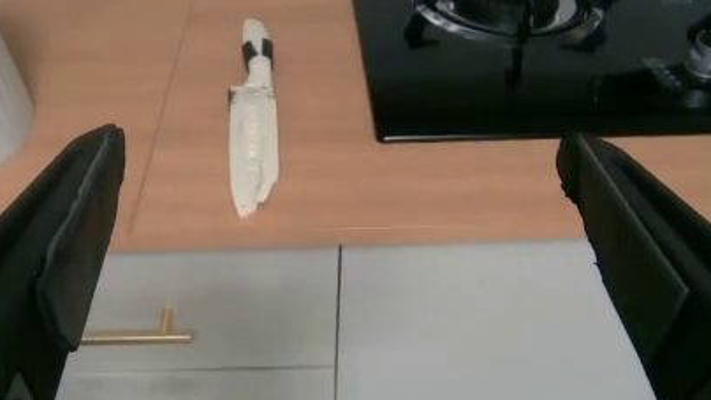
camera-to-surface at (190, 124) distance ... 490 mm
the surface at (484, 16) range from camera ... 589 mm
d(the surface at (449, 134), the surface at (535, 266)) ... 128 mm
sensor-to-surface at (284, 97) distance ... 514 mm
